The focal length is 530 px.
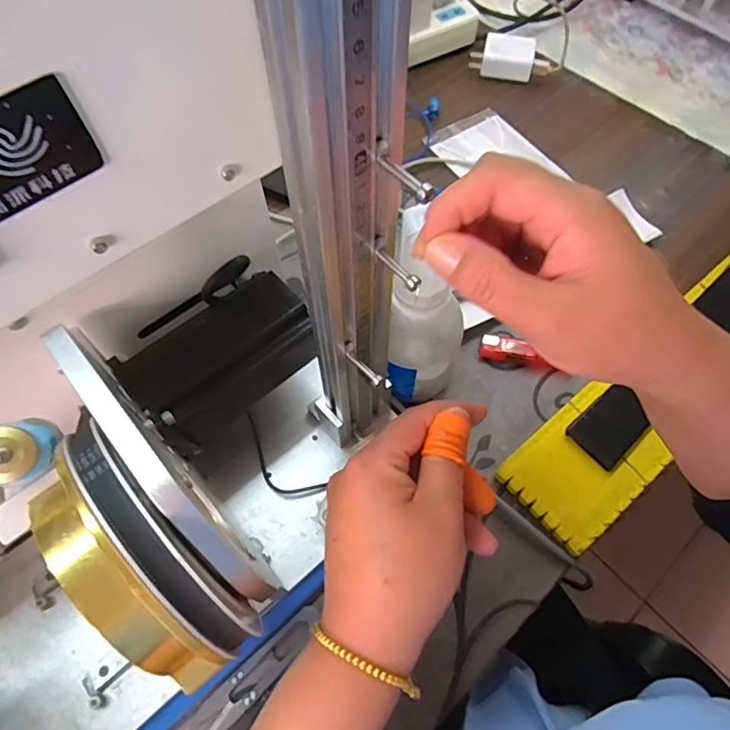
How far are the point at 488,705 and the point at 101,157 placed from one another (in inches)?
15.65

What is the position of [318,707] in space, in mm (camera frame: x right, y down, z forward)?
(-19, 141, 219)

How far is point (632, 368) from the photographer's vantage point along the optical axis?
225 millimetres

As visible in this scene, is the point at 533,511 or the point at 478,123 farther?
the point at 478,123

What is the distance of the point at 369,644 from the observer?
224mm

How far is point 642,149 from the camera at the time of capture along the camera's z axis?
57.3 centimetres

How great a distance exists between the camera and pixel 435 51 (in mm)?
628

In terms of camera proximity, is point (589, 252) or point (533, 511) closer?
point (589, 252)

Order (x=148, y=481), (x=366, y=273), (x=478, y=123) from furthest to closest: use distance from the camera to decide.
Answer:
(x=478, y=123) → (x=366, y=273) → (x=148, y=481)

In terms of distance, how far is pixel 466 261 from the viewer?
0.219 m

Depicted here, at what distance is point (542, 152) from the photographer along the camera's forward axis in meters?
0.563

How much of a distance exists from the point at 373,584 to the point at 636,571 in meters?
0.916

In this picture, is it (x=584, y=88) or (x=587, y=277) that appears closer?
(x=587, y=277)

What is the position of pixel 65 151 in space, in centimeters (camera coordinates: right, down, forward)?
(-11.5, -8.2, 20.4)

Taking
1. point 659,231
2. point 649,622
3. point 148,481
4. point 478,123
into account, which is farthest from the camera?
point 649,622

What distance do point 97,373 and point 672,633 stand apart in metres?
1.088

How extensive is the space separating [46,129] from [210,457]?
243 mm

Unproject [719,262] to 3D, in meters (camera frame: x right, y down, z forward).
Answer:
(0.332, -0.096, 0.497)

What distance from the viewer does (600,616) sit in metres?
0.993

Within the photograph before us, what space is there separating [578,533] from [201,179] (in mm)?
334

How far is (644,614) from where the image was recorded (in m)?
0.961

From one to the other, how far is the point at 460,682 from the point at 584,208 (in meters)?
0.309

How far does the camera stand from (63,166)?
207mm
